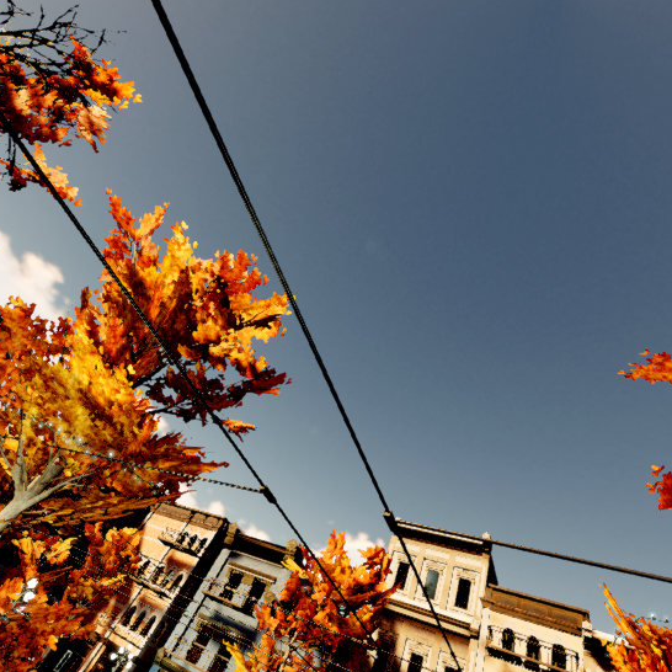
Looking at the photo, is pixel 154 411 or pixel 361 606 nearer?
pixel 154 411

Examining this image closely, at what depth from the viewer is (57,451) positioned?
610cm

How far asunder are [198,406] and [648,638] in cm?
1398

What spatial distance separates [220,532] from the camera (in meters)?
27.0

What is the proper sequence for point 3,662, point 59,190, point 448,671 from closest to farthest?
point 3,662
point 59,190
point 448,671

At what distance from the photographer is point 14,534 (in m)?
18.3

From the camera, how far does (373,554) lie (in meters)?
17.3

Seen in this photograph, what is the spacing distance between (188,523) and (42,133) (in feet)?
94.8

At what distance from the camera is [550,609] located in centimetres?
1722

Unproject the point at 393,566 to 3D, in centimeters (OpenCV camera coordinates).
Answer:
(315, 1272, 2107)

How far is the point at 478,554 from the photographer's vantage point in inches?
796

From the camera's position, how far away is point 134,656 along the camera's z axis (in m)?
21.3

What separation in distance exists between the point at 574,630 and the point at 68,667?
28.8m

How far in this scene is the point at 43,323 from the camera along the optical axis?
6247 millimetres

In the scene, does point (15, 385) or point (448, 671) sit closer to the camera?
point (15, 385)

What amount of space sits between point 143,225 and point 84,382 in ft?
13.1

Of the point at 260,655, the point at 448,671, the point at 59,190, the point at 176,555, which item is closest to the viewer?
the point at 59,190

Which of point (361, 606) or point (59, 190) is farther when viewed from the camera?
point (361, 606)

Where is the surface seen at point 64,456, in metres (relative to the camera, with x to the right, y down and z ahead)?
(-3.91, 1.74, 5.63)

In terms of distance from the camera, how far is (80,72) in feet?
22.4

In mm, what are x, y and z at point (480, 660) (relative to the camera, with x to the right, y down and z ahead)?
(6297, 14151, 16499)

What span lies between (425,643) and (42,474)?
62.7 ft

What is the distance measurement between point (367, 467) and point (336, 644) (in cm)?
1727
